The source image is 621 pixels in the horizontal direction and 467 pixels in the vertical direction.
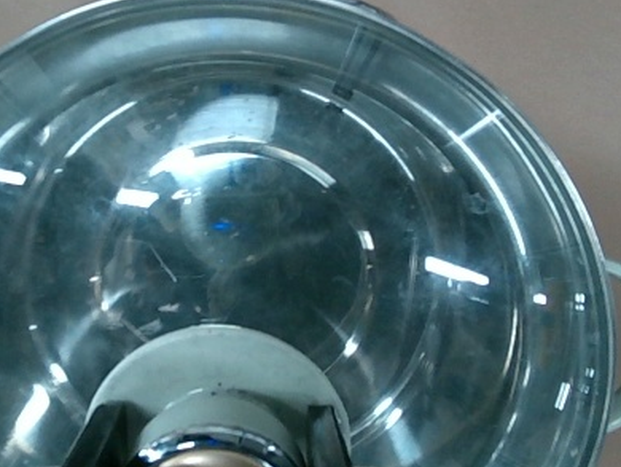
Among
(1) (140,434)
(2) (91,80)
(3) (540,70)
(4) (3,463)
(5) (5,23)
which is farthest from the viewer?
(3) (540,70)

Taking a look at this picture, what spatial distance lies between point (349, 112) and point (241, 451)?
0.128 m

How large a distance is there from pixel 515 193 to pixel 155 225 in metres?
0.131

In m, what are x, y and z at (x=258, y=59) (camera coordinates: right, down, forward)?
(-0.017, -0.057, 0.199)

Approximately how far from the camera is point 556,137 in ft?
1.098

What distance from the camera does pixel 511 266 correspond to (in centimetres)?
22.4

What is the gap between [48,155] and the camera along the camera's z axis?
201 millimetres

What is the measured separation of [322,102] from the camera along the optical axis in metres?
0.225

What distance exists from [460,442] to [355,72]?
0.461 feet

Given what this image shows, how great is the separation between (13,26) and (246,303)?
7.10 inches

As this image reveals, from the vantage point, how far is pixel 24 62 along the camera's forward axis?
0.177 m

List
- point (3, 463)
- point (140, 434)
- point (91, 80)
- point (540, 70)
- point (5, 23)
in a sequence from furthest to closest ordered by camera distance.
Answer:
1. point (540, 70)
2. point (5, 23)
3. point (3, 463)
4. point (91, 80)
5. point (140, 434)

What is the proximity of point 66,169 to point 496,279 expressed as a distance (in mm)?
159

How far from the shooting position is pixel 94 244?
23.3 centimetres

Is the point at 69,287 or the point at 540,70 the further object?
the point at 540,70

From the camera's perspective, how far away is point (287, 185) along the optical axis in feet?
0.787

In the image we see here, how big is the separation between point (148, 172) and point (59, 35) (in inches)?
2.59

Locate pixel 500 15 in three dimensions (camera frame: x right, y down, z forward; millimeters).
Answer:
(95, -110, 315)

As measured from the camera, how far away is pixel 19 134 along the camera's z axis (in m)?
0.187

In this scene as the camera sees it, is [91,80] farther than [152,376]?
Yes

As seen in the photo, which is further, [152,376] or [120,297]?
[120,297]

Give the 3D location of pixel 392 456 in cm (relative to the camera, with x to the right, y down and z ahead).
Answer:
(3.0, 8.4, 24.1)

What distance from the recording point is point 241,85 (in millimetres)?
219
